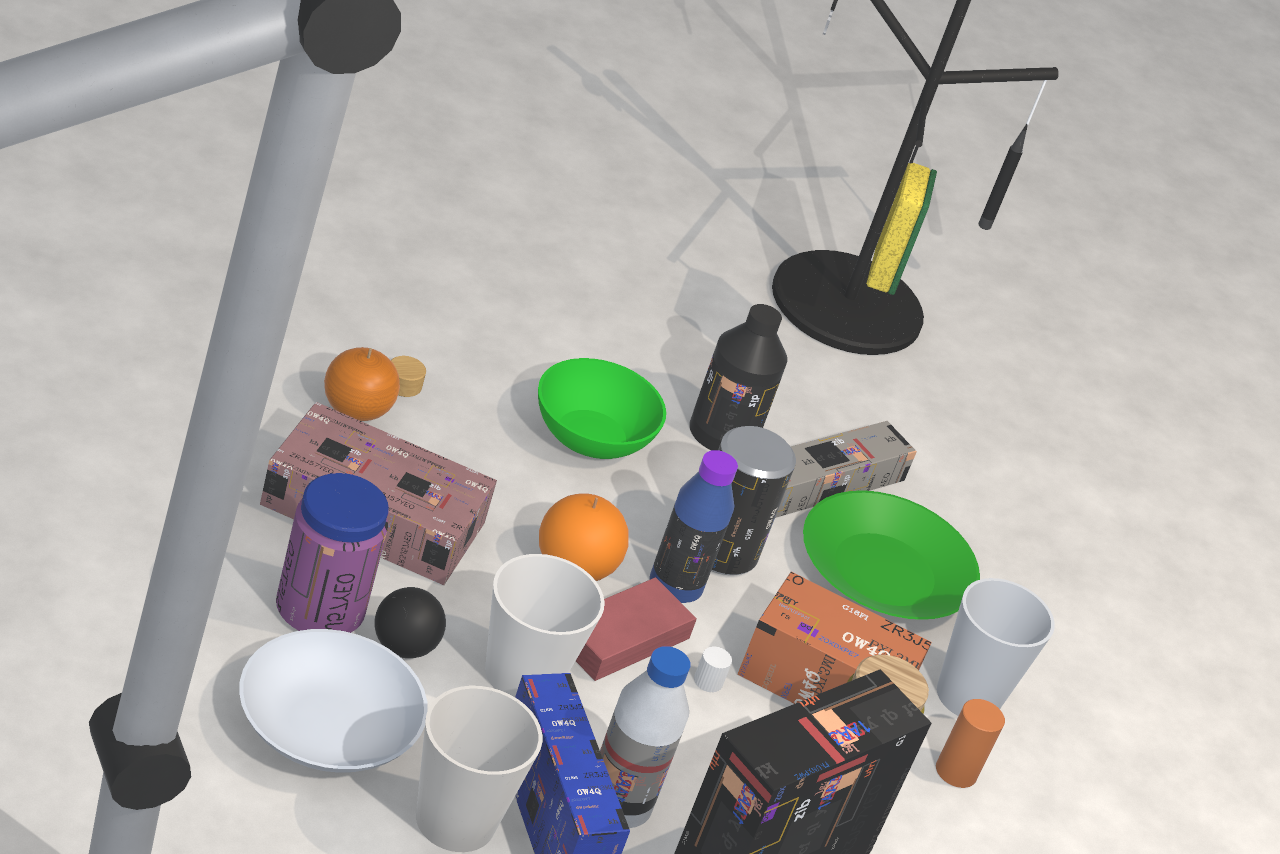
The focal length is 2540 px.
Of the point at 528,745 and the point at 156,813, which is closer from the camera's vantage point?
the point at 156,813

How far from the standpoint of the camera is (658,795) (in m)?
1.955

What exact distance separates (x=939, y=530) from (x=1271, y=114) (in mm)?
1071

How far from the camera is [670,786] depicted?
6.565 ft

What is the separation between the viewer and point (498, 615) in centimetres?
198.2

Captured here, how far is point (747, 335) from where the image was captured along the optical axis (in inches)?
89.65

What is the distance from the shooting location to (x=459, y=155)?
102.37 inches

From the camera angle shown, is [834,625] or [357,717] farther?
[834,625]

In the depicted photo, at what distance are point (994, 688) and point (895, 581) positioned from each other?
0.174m

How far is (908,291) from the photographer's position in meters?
2.593

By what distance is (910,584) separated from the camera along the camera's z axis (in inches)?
88.84

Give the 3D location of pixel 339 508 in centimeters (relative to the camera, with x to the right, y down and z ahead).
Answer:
(-23.2, 6.3, 196.7)

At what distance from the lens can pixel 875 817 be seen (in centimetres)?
189.7

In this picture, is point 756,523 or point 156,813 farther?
point 756,523

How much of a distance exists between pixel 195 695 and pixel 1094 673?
0.793 meters

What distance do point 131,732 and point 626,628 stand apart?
560 millimetres

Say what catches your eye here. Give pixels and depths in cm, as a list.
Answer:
- box (819, 641): 207.4 cm
- sponge (901, 228): 227.1 cm

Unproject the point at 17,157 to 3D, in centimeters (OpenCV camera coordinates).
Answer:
(-58.9, -25.5, 240.8)
